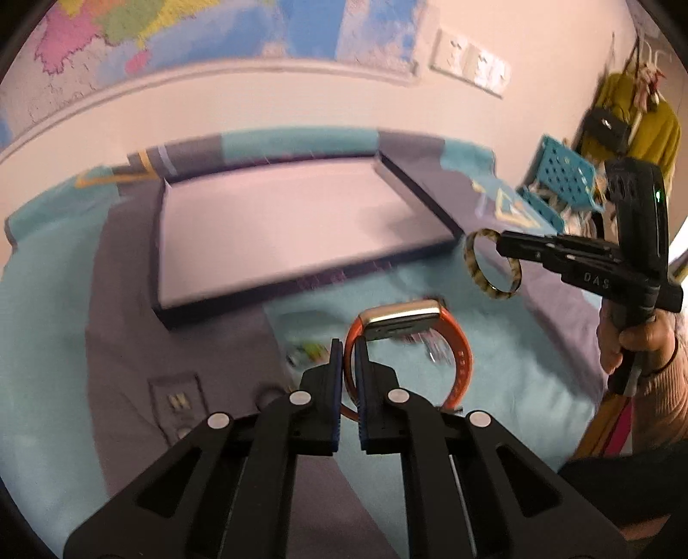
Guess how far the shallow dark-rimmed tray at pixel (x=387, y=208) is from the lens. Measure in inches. 12.5
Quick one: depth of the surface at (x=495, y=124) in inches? 20.1
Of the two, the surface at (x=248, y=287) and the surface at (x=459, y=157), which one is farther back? surface at (x=459, y=157)
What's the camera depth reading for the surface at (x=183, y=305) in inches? 6.3
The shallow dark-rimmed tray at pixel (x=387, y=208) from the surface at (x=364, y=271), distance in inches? 5.0
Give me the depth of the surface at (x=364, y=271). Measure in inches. 9.0
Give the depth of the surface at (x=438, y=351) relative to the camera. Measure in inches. 7.9
